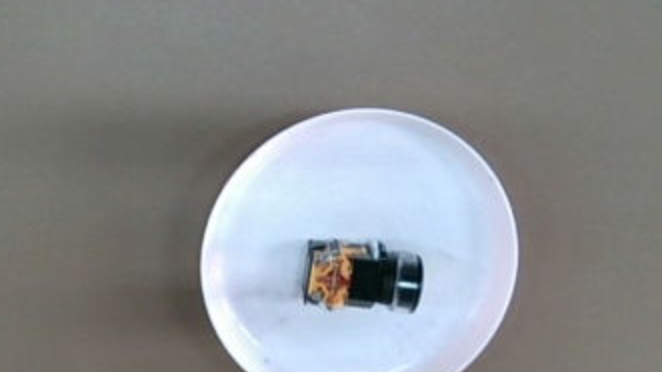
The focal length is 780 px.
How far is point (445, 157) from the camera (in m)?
0.441
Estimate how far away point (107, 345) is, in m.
0.481
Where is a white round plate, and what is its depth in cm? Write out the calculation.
Location: (353, 175)
Opposite edges: (249, 370), (471, 148)
Apparent size = sqrt((471 - 249)^2 + (370 - 148)^2) = 314 px
True size: about 18.4 cm
Distance from the camera = focal length * true size / apparent size = 780 * 18.4 / 314 = 45.7 cm
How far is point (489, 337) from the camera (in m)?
0.467
